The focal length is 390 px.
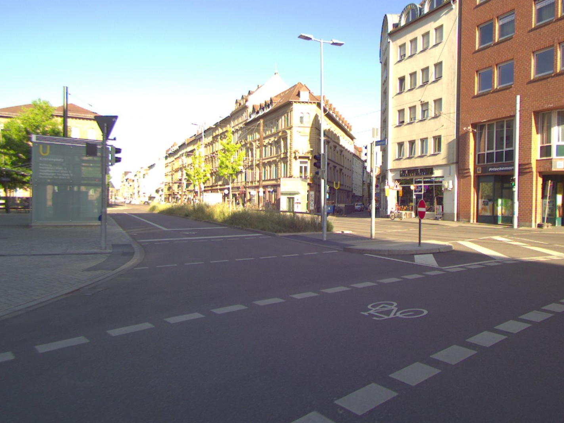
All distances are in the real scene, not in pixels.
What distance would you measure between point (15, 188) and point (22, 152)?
13548 millimetres

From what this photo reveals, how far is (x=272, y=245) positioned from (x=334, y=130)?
57.4 meters

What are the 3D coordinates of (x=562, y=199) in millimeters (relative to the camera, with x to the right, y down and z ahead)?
(19566, -828, 26968)

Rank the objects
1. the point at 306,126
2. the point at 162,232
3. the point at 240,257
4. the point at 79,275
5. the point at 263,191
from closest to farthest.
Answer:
1. the point at 79,275
2. the point at 240,257
3. the point at 162,232
4. the point at 306,126
5. the point at 263,191

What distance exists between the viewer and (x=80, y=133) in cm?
7611

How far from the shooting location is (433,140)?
32555 mm

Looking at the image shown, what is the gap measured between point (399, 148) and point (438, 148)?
413cm

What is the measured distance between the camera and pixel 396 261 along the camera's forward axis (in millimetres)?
10152

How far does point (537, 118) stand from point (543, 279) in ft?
72.4

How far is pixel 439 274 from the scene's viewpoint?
8.22 m

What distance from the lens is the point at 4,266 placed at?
9.67m

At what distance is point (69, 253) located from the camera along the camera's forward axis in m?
12.2

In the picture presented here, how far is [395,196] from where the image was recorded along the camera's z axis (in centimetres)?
3700

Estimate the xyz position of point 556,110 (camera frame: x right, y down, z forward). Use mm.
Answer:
(17347, -6128, 24288)

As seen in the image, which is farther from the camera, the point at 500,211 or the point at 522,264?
the point at 500,211

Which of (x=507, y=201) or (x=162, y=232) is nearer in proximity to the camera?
(x=162, y=232)

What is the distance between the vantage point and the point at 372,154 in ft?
52.1

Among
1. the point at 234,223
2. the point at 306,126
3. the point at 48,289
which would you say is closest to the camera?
the point at 48,289

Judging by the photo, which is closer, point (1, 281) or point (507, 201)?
point (1, 281)

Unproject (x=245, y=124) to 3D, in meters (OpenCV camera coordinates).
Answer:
(-6.77, -15.37, 72.73)

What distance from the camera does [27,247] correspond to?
43.2ft

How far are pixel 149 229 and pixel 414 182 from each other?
909 inches

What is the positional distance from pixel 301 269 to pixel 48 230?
1622 cm
